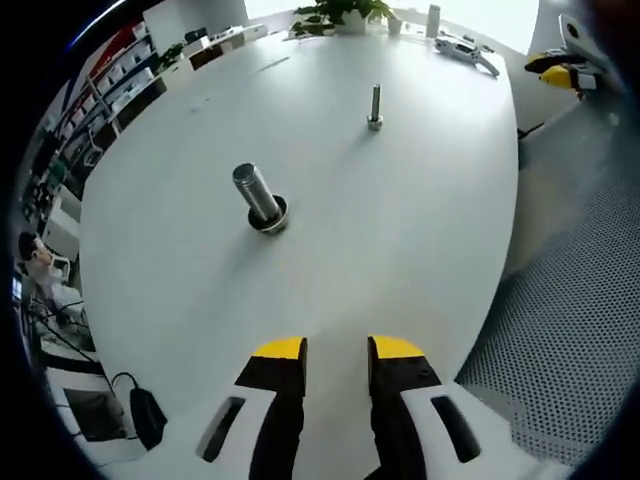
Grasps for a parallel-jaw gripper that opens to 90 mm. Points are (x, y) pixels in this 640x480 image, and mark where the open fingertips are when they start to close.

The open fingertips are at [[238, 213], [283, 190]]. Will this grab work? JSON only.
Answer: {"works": true}

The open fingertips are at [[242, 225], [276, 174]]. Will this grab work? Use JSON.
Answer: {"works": true}

